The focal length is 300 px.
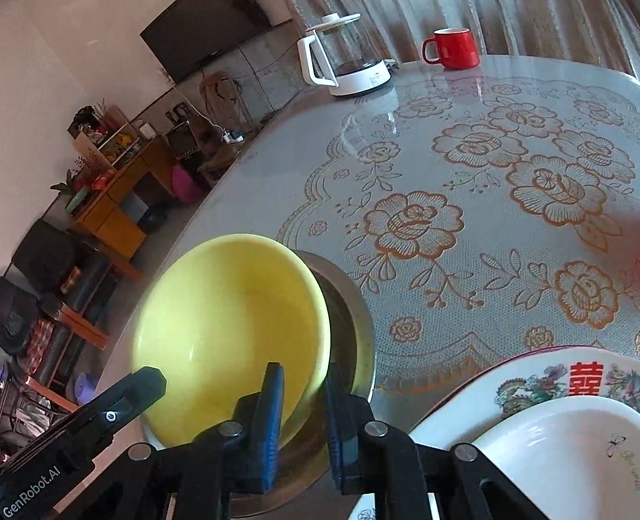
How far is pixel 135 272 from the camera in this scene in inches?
87.54

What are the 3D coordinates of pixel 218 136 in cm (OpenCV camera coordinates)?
(-81.9, -104.0, 221.3)

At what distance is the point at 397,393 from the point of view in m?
0.163

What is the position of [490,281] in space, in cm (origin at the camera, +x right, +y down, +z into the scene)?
(12.1, 1.2, 18.6)

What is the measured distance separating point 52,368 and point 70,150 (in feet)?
6.743

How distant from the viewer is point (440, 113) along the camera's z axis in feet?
1.215

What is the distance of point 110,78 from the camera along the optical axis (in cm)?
193.5

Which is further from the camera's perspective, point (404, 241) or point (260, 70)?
point (260, 70)

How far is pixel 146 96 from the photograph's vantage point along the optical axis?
2.098 meters

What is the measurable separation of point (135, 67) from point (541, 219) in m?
2.955

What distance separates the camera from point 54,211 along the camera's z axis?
1.891m

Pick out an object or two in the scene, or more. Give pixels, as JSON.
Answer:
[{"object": "white bowl", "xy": [574, 477]}]

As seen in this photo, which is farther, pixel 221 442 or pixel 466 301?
pixel 466 301

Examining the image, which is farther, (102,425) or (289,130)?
(289,130)

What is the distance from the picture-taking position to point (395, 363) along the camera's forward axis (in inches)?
6.95

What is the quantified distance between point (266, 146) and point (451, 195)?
377 mm

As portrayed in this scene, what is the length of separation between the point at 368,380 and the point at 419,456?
0.064 m

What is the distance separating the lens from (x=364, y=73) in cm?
48.6
